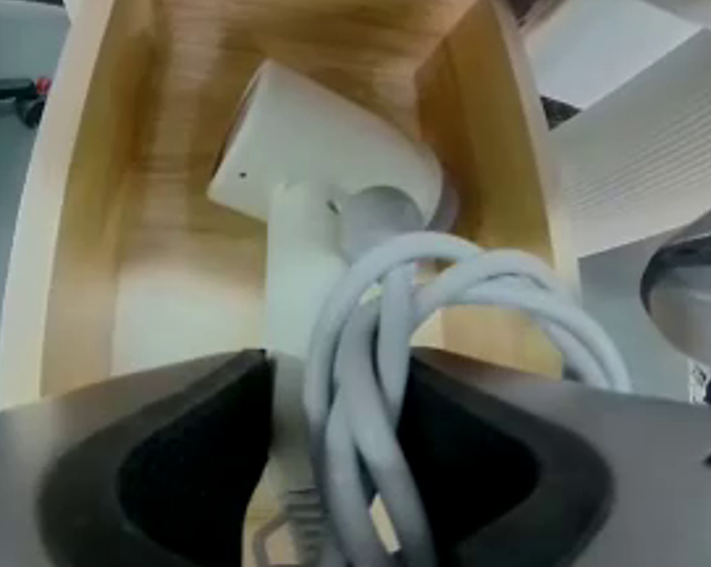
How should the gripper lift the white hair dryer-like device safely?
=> Grip it firmly by its handle and keep the loose cord from snagging on the wooden sides.
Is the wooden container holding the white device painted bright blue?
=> No, it has a light, natural wood colour.
Work out how far the open wooden drawer at pixel x=64, y=198 is from the camera's viewpoint. Answer in a sentence.
=> Its depth is about 10.3 centimetres.
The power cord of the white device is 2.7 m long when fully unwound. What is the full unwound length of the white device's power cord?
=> 2.7 m
Checking: how far is the spot at x=615, y=56 from my camera right now? Answer in a sentence.
=> Its depth is about 83.0 centimetres.
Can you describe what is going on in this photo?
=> A gripper with dark fingers is positioned over an open-topped wooden box or drawer. A white device that looks like a hair dryer lies inside, with its pale cord bundled in loops near the fingers. Parts of other items can be seen around the edges of the scene.
In three-dimensional space, how far apart are the spot at x=615, y=56 and the open wooden drawer at pixel x=64, y=198? Answer in a sentence.
=> It's about 119.3 centimetres.
